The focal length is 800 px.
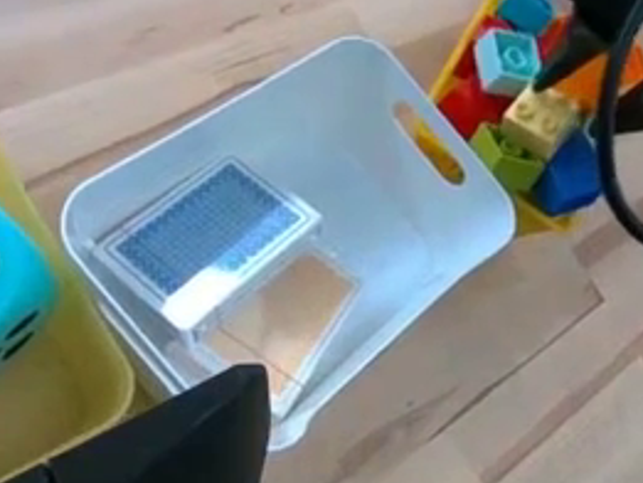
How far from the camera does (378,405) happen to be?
0.441m

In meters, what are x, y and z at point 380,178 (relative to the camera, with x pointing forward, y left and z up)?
(0.476, -0.037, 0.037)

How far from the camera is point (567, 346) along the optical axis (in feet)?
1.626

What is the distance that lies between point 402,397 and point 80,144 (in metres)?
0.218

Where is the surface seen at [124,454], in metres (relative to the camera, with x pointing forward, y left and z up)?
(0.081, 0.019, -0.021)

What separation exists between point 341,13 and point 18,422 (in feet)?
1.021

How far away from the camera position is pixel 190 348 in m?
0.395

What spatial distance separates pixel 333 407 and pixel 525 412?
12.2 centimetres

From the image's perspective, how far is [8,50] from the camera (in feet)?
1.464

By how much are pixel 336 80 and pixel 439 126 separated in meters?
0.064

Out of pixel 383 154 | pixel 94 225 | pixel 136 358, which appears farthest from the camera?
pixel 383 154

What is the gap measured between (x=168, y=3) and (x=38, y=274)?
0.217 m

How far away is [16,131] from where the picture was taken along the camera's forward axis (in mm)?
432

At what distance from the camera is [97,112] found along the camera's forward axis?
1.475 ft

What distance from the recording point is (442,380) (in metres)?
0.459

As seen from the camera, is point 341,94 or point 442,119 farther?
point 341,94

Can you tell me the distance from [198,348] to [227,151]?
0.104 m

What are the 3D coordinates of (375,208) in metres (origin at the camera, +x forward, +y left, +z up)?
(0.478, -0.034, 0.020)

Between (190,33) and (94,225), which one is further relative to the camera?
(190,33)

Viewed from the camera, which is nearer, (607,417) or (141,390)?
(141,390)

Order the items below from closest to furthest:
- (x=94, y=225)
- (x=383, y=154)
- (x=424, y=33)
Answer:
(x=94, y=225) < (x=383, y=154) < (x=424, y=33)

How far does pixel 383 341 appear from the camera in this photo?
390 mm

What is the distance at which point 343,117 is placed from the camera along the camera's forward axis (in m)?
0.469
